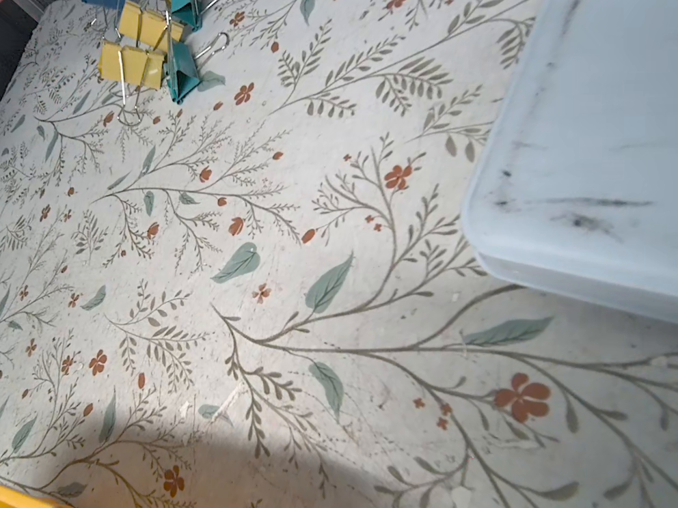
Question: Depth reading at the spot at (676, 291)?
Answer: Approx. 15 cm

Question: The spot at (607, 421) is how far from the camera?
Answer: Approx. 17 cm

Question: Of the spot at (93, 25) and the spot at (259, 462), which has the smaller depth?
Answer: The spot at (259, 462)

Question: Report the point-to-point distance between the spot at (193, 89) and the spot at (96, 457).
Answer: Approx. 26 cm

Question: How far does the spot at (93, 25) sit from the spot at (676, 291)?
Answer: Approx. 59 cm

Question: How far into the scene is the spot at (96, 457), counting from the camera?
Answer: Approx. 25 cm

